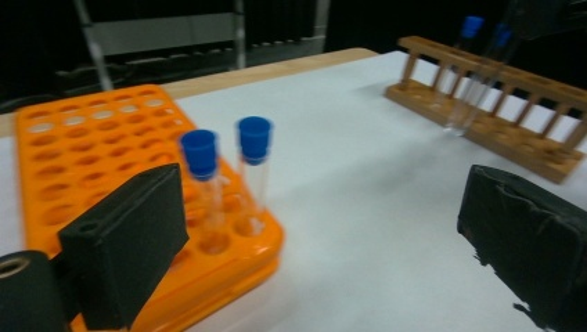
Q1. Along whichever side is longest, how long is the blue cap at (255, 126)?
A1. about 2.3 centimetres

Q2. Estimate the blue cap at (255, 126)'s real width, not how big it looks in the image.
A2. about 1.3 centimetres

